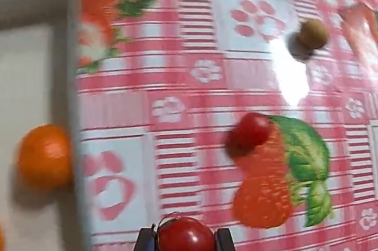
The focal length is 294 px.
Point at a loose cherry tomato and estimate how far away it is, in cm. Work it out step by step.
Position in the image: (249, 132)
Edge pixels: (239, 120), (263, 143)
Size in the image = √((263 - 239)² + (143 - 120)²) = 33 px
Actual size ≈ 2.1 cm
Depth = focal length × actual size / size in the image = 294 × 2.1 / 33 = 18.7 cm
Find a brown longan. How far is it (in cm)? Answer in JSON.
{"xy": [313, 34], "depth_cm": 19.8}
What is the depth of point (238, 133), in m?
0.19
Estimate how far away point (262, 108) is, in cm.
20.4
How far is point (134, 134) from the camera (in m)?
0.19
